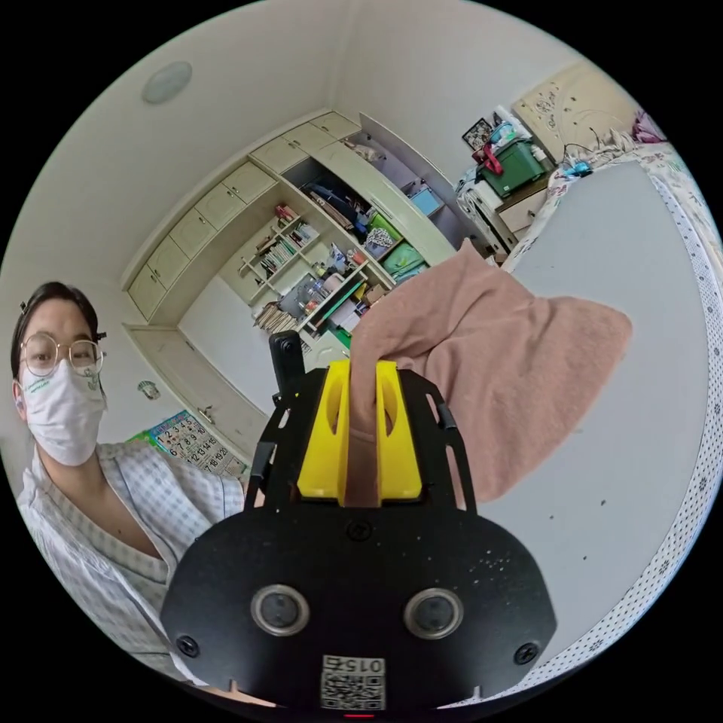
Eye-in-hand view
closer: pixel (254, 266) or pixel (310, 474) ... Pixel (310, 474)
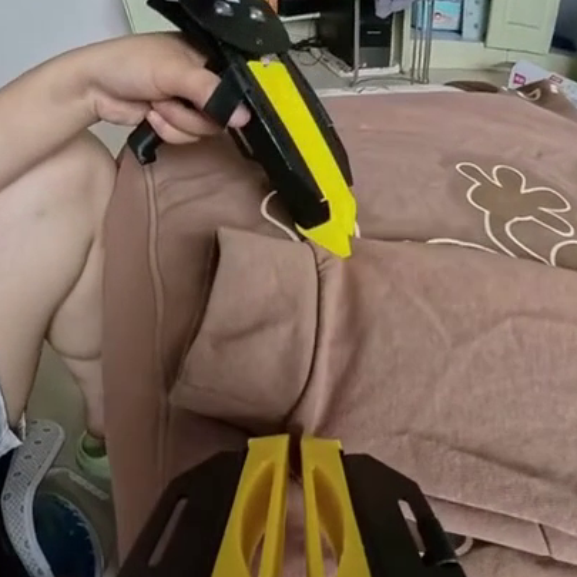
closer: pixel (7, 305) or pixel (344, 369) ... Pixel (344, 369)
